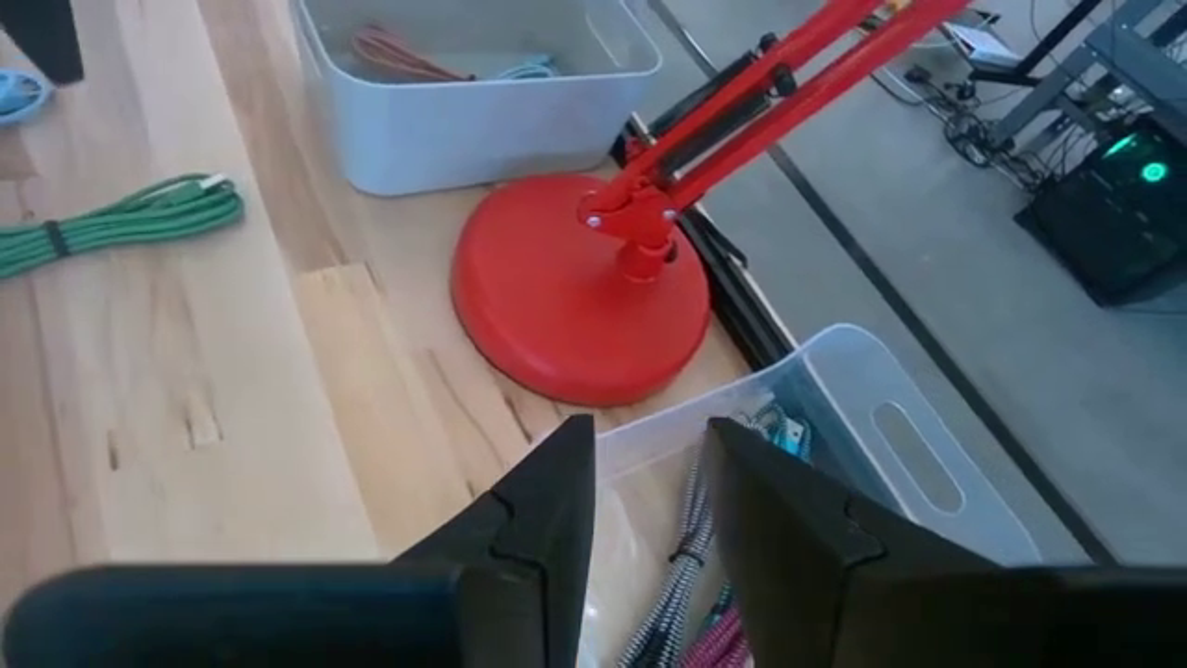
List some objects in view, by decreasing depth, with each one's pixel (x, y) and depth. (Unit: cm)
1. black computer tower: [1117, 221], 229.5 cm
2. light blue cable: [540, 65], 44.7 cm
3. red cable: [373, 43], 37.9 cm
4. red desk lamp: [577, 288], 32.5 cm
5. white plastic bin: [386, 140], 31.3 cm
6. clear plastic bin: [876, 433], 30.0 cm
7. green cable: [180, 206], 29.5 cm
8. gray braided cable: [657, 642], 24.7 cm

